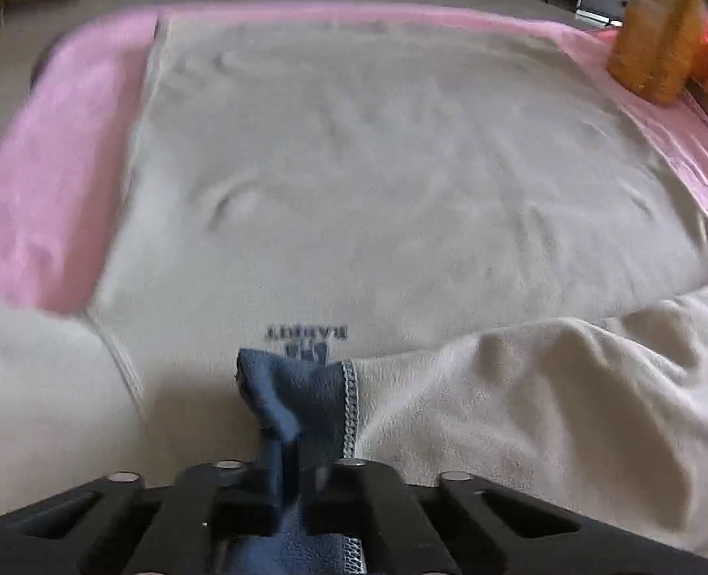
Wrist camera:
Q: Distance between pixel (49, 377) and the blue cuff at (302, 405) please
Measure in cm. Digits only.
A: 9.6
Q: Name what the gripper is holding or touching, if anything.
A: The blue end of a sleeve
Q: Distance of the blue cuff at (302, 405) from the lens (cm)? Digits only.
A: 16.5
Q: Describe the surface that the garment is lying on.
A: The garment is lying on a pink surface that looks like a cloth.
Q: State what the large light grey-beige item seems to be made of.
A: It seems to be made of soft, knitted fabric.
